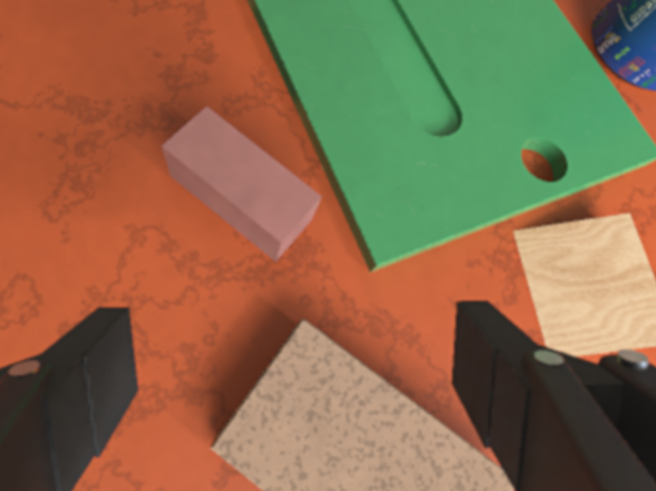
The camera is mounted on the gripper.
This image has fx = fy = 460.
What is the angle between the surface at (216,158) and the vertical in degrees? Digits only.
90
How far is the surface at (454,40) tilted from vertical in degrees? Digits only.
90
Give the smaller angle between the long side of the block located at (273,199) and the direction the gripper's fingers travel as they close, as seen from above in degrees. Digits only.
39
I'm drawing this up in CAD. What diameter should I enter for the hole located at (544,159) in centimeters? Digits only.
2.8
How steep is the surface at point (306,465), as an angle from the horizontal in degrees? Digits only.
0
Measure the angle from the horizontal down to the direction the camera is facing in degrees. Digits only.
70
